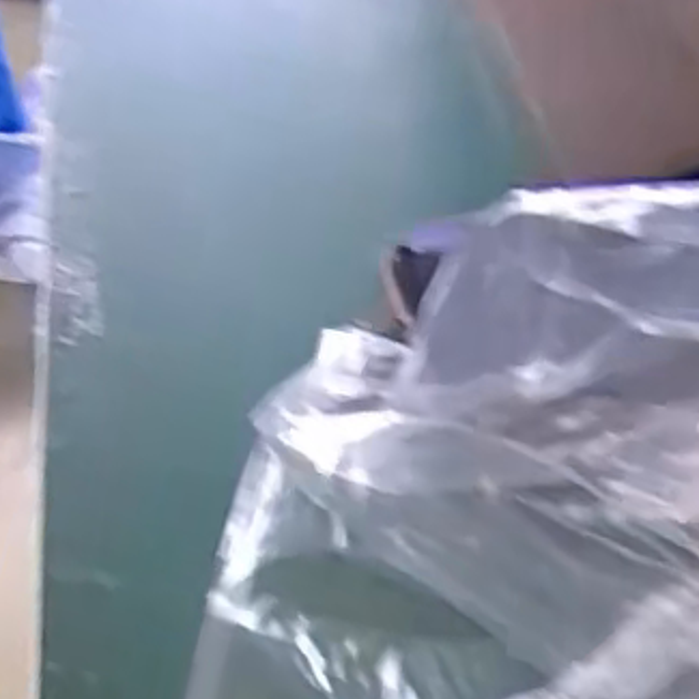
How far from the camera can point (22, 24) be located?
1.918 m

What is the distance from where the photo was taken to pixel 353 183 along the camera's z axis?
0.569 metres

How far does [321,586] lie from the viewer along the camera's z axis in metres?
0.331

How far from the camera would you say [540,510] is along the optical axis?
13.71 inches

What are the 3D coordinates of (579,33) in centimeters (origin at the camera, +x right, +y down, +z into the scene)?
(10.1, -14.0, 53.1)

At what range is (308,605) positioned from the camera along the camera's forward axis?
328 millimetres

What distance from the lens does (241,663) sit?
31.2 centimetres

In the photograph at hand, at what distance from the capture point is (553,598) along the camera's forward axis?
13.13 inches

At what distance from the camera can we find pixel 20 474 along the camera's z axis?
1.413 m

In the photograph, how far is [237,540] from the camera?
0.336 meters

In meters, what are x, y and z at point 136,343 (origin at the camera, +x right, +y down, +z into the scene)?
(-0.122, -0.004, 0.682)
